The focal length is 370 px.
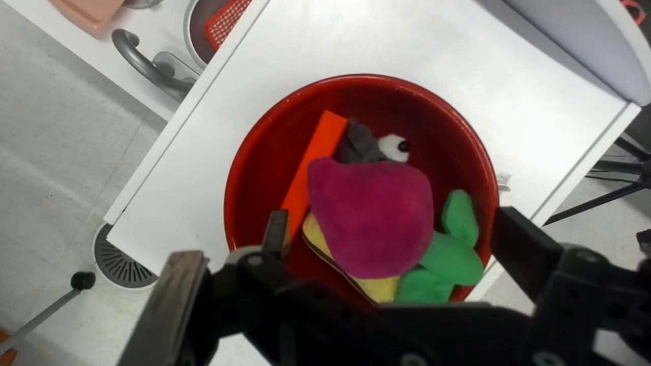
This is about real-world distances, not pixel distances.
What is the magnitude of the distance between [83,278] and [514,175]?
1.306 metres

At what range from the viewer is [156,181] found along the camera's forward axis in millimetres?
271

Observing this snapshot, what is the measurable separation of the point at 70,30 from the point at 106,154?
1.910ft

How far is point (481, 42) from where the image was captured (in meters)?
0.259

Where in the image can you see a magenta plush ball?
[374,218]

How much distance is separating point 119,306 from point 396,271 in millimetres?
1280

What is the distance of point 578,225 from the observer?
112.5cm

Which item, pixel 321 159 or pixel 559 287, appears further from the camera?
pixel 321 159

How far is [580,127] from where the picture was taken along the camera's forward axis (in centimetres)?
26.4

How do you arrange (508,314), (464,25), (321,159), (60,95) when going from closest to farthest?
(508,314) → (321,159) → (464,25) → (60,95)

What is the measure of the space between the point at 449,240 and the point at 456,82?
117 mm

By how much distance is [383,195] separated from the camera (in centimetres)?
17.7

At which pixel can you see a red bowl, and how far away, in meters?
(365, 83), 0.213 meters

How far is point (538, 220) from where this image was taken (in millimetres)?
270

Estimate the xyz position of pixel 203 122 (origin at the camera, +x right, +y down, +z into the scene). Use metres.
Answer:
(-0.086, -0.043, 0.265)

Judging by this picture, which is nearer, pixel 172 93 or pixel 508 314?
pixel 508 314

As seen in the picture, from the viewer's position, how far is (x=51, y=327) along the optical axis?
1.214 meters

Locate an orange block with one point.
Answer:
(313, 157)

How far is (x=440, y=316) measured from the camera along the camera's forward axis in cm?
9.3

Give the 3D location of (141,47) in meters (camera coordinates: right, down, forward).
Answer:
(-0.311, -0.230, 0.633)
